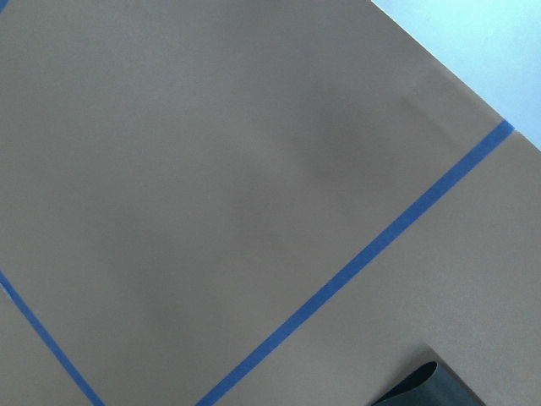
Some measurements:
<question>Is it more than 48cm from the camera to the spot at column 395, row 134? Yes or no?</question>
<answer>no</answer>
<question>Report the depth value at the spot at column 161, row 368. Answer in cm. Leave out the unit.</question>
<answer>34.7</answer>
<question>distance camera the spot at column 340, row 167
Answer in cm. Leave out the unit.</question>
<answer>30.0</answer>
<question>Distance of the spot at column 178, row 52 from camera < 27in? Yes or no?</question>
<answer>yes</answer>
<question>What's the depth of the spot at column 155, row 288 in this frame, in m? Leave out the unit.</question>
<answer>0.345</answer>
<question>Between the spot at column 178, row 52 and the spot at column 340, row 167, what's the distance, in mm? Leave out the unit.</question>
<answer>167</answer>
